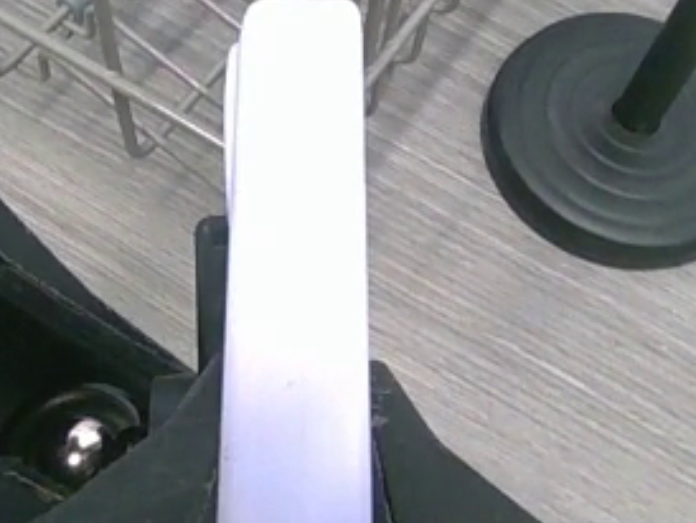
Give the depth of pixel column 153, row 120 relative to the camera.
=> 39.0 cm.
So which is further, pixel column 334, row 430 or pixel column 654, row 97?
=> Pixel column 654, row 97.
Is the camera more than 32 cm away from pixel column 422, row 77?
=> Yes.
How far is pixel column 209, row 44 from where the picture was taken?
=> 40.5 cm.
